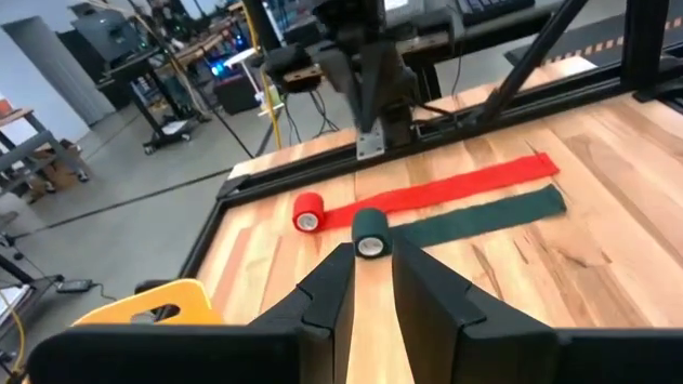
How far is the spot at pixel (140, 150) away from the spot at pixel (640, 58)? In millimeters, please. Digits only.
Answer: 5175
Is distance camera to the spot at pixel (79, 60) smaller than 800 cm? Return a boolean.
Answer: true
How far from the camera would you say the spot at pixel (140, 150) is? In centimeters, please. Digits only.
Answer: 463.4
